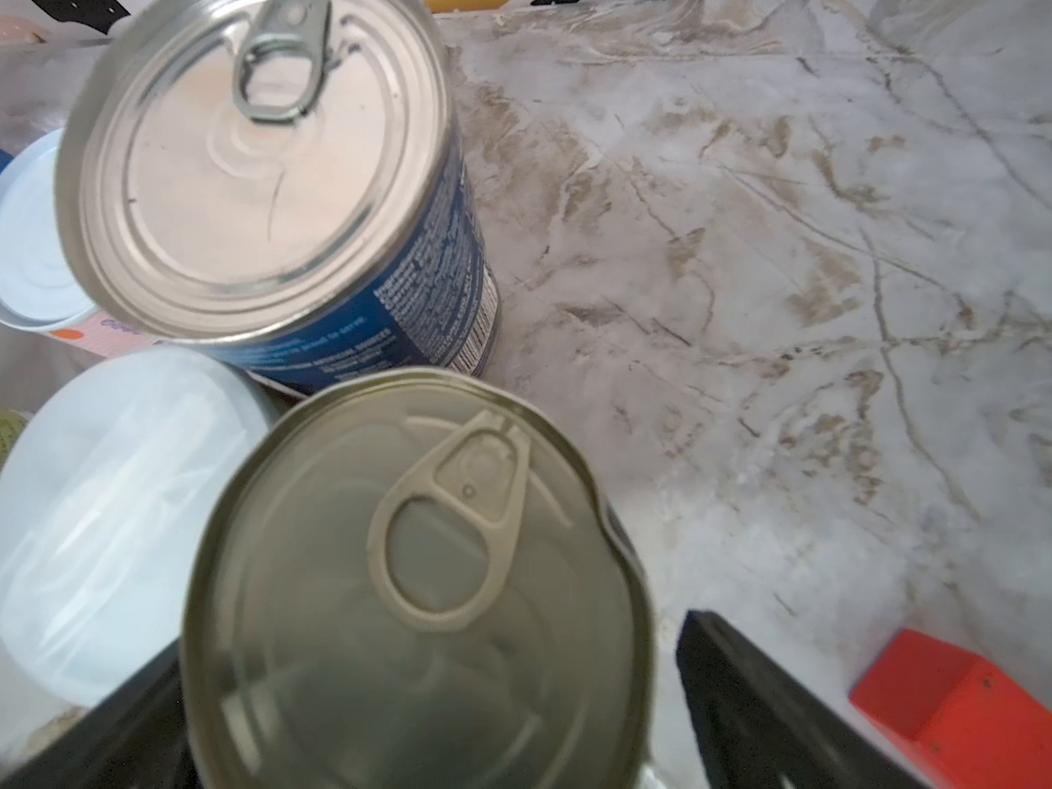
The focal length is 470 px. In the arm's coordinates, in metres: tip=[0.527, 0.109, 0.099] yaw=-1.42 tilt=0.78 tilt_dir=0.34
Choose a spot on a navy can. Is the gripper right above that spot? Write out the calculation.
Navy can: at (419, 584)
Spot straight below the gripper: (466, 636)
Error right in the image ≈ -0.001 m
Error up in the image ≈ 0.012 m
Image right, in the arm's axes = (cos(yaw), sin(yaw)) = (cos(-1.42), sin(-1.42)) = (0.150, -0.989)
Image up, in the arm's axes = (-sin(yaw), cos(yaw)) = (0.989, 0.150)
Move = error right × image right + error up × image up = -0.001 × (0.150, -0.989) + 0.012 × (0.989, 0.150) = (0.012, 0.003) m
Goal = tip + move = (0.527, 0.109) + (0.012, 0.003) = (0.539, 0.112) m
Distance to move = √(0.012² + 0.003²) = 0.012 m
Lined up (within 0.02 m)? 0.012 < 0.02, so yes
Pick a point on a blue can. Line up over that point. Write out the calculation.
Blue can: at (268, 151)
Spot straight below the gripper: (466, 636)
Error right in the image ≈ -0.037 m
Error up in the image ≈ 0.090 m
Image right, in the arm's axes = (cos(yaw), sin(yaw)) = (cos(-1.42), sin(-1.42)) = (0.150, -0.989)
Image up, in the arm's axes = (-sin(yaw), cos(yaw)) = (0.989, 0.150)
Move = error right × image right + error up × image up = -0.037 × (0.150, -0.989) + 0.090 × (0.989, 0.150) = (0.083, 0.050) m
Goal = tip + move = (0.527, 0.109) + (0.083, 0.050) = (0.610, 0.159) m
Distance to move = √(0.083² + 0.050²) = 0.097 m
Lined up to begin with (within 0.02 m)? 0.097 ≥ 0.02, so no
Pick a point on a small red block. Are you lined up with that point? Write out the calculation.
Small red block: at (974, 713)
Spot straight below the gripper: (466, 636)
Error right in the image ≈ 0.120 m
Error up in the image ≈ -0.021 m
Image right, in the arm's axes = (cos(yaw), sin(yaw)) = (cos(-1.42), sin(-1.42)) = (0.150, -0.989)
Image up, in the arm's axes = (-sin(yaw), cos(yaw)) = (0.989, 0.150)
Move = error right × image right + error up × image up = 0.120 × (0.150, -0.989) + (-0.021) × (0.989, 0.150) = (-0.003, -0.122) m
Goal = tip + move = (0.527, 0.109) + (-0.003, -0.122) = (0.524, -0.013) m
Distance to move = √((-0.003)² + (-0.122)²) = 0.122 m
Lined up (within 0.02 m)? 0.122 ≥ 0.02, so no
